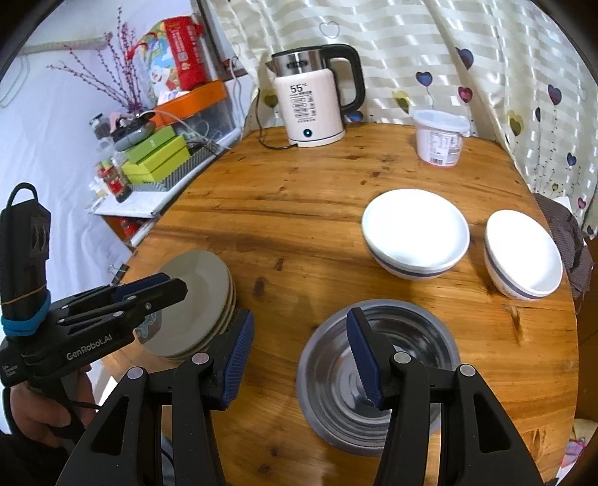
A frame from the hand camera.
The range from the camera to the larger white bowl at 415,232 is 224mm.
The straight-line distance between the stainless-steel bowl at 407,337 and the spot at 107,262 is 1333mm.
The white plastic tub at 441,138 is at a depth of 302mm.
The distance from the camera to the round wooden table at 318,209 is 337mm.
When the stainless-steel bowl at 407,337 and the electric kettle at 312,101 are compared by distance to the camera, the closer is the stainless-steel bowl.
The range from the camera to the spot at 197,79 is 543mm.
